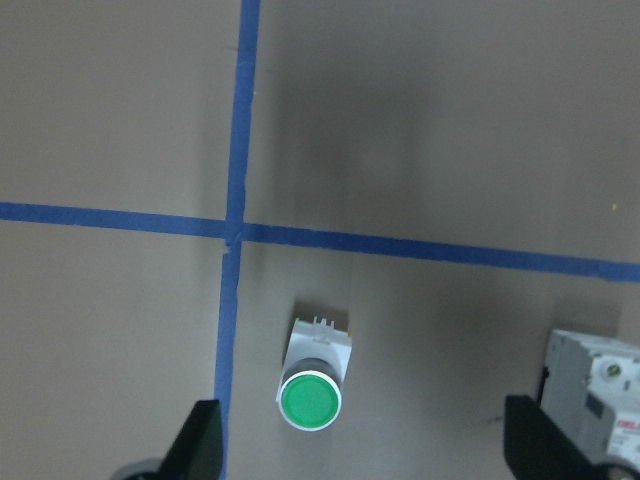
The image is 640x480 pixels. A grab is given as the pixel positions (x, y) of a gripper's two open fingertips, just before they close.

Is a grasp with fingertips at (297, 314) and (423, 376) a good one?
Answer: No

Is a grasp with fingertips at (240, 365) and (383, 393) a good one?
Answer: Yes

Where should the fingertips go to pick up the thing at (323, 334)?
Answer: [[264, 354], [363, 382]]

